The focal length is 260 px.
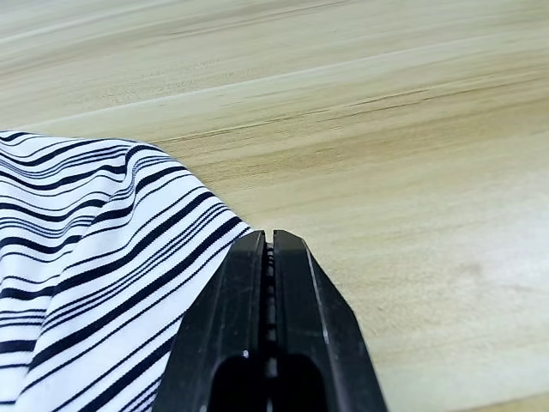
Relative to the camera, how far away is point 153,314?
0.289ft

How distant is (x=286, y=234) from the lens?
3.91 inches

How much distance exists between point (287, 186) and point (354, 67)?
0.348ft

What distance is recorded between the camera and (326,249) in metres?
0.098

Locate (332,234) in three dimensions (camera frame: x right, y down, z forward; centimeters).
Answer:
(2.3, 0.5, 10.3)

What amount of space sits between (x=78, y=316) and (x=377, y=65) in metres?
0.203

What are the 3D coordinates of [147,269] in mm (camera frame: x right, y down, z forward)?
(-48, 18, 99)

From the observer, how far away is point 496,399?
0.062 m

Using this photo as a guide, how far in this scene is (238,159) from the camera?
132 mm

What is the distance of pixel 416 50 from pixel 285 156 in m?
0.128

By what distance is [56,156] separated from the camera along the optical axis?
144 millimetres

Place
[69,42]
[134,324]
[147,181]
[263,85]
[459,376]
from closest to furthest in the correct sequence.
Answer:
[459,376] → [134,324] → [147,181] → [263,85] → [69,42]

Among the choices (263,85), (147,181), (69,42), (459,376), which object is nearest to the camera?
(459,376)

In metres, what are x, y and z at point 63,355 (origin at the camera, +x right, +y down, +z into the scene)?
(-0.067, 0.043, 0.083)

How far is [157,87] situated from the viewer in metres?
0.182

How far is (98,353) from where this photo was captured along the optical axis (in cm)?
8.4

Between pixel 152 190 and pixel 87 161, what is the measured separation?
0.051 meters

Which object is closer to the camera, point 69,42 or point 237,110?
point 237,110

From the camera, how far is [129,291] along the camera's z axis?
0.309 feet

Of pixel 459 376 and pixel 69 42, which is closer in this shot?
pixel 459 376

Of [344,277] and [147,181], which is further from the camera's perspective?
[147,181]

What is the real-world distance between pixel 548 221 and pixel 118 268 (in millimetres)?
163

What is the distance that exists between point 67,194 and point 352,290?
0.458ft
